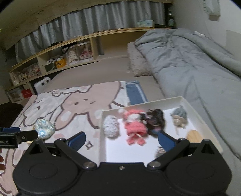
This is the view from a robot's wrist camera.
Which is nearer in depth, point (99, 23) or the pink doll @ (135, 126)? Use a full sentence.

Depth-wise, of point (99, 23) and the pink doll @ (135, 126), the nearer is the pink doll @ (135, 126).

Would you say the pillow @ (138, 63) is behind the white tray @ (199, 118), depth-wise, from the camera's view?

yes

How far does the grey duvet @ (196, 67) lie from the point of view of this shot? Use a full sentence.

The depth at the grey duvet @ (196, 67) is 42.7 cm.

